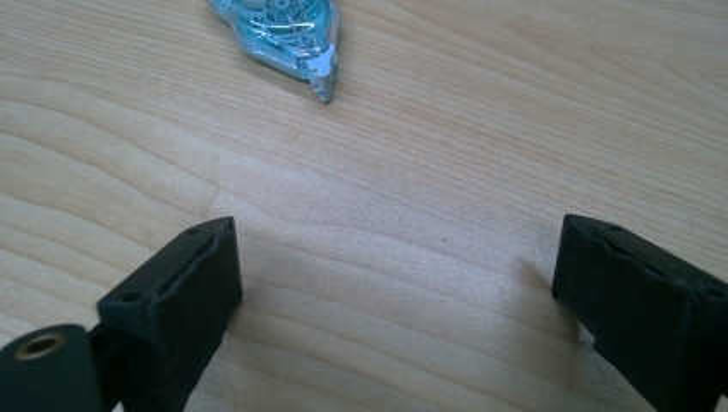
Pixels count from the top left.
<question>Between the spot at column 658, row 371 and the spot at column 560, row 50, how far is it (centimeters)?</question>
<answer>The spot at column 560, row 50 and the spot at column 658, row 371 sit about 13.1 cm from each other.</answer>
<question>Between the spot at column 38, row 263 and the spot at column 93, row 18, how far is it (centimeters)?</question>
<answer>The spot at column 93, row 18 and the spot at column 38, row 263 sit about 11.2 cm from each other.</answer>
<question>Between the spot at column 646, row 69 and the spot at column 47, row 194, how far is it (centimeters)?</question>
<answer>The spot at column 47, row 194 and the spot at column 646, row 69 sit about 22.1 cm from each other.</answer>
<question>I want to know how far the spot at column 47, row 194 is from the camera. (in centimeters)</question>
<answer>The spot at column 47, row 194 lies at roughly 11.8 cm from the camera.</answer>
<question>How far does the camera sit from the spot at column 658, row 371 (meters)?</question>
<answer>The camera sees the spot at column 658, row 371 at a depth of 0.062 m.</answer>
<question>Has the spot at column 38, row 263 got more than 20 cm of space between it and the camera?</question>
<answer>nope</answer>
